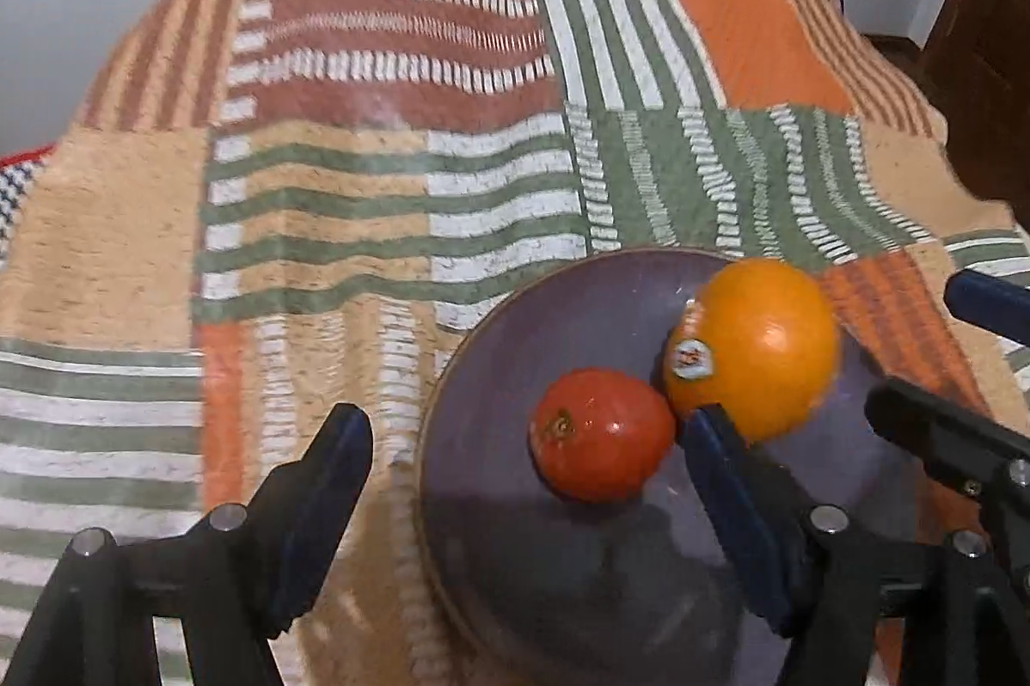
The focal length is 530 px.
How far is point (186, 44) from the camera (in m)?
0.24
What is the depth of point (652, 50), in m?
0.31
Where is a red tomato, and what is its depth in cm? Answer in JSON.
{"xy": [603, 431], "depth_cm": 15.5}
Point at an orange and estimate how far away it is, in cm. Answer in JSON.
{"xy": [756, 342], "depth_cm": 14.6}
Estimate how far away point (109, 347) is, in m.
0.18
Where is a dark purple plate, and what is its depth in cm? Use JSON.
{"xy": [617, 602], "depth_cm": 15.0}
